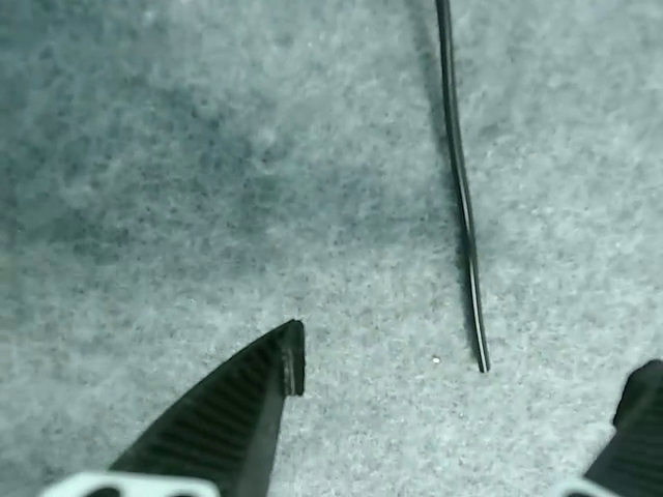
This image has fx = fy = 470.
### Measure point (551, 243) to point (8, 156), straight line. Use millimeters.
158

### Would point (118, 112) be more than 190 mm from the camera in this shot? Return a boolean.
false

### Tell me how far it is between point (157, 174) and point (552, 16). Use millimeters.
117

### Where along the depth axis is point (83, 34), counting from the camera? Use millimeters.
121

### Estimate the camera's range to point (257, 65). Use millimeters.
125

